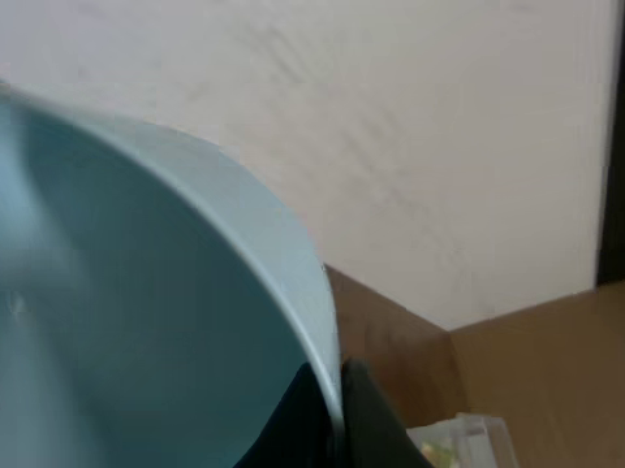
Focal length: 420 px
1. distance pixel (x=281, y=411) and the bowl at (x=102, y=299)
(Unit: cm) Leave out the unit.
9.0
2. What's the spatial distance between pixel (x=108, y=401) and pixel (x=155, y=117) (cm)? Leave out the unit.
22.5
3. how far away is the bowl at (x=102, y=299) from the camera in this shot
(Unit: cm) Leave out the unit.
13.4
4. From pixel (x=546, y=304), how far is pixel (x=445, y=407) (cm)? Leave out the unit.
38.0
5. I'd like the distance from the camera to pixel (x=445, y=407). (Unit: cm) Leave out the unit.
82.6
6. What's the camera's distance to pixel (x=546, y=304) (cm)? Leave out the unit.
99.0
